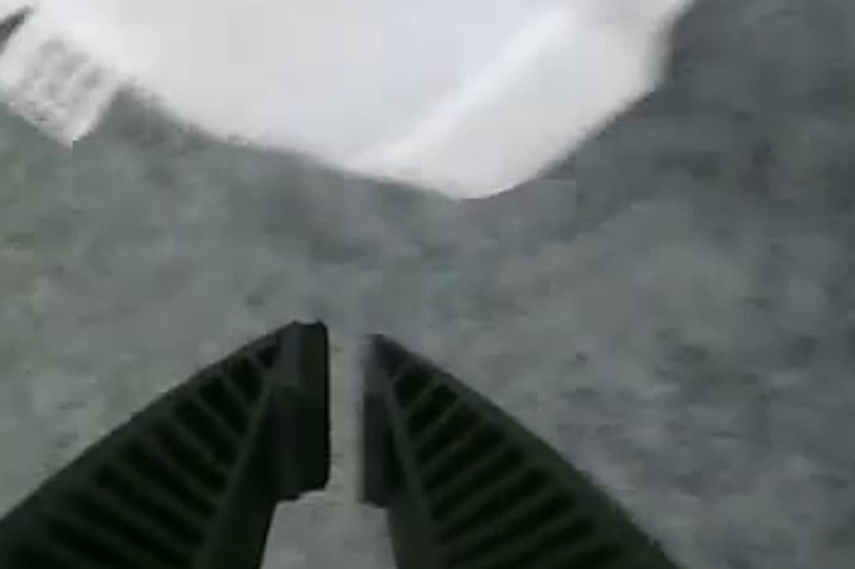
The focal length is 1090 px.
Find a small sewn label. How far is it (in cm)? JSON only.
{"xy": [52, 78], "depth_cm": 18.2}
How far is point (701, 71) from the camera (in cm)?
17.7
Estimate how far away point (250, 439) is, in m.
0.109
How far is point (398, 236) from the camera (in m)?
0.193
